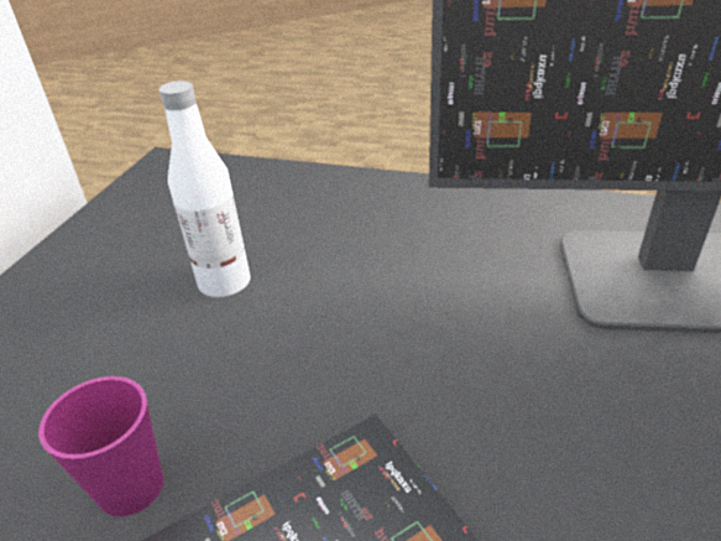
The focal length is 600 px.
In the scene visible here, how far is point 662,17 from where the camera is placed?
49.4cm

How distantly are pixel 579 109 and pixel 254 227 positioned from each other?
430mm

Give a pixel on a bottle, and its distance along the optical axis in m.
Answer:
[203, 198], 0.606 m

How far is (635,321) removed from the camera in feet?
1.97

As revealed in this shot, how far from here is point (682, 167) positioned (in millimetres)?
573

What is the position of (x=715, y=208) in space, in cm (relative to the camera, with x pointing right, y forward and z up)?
(36.7, 60.7, 6.4)

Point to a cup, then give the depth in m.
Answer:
[98,425], 0.482 m

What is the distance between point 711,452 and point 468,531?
0.23 metres

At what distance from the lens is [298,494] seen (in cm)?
45.8

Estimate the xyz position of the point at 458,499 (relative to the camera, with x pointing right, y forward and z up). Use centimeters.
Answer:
(7.7, 46.9, -18.0)

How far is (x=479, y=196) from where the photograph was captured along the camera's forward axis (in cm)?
82.6

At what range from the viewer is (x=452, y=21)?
20.31 inches

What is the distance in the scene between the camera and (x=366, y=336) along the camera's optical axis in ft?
2.03

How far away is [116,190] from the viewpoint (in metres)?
0.89

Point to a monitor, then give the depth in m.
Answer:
[657, 81], 0.526 m
